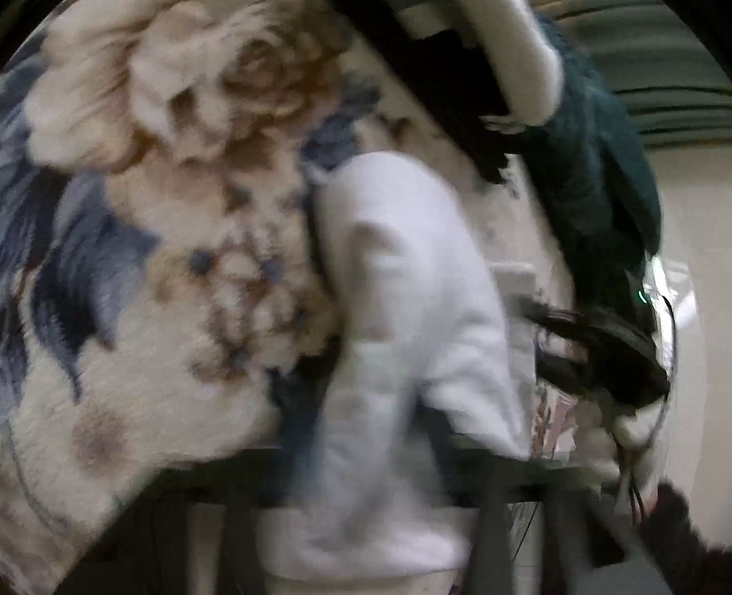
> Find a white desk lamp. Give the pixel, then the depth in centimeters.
I can't spot any white desk lamp.
> The spot at pixel (351,60) — depth? I need it in centimeters. Round it.
18 centimeters
> Locate a dark teal cloth with one point.
(602,195)
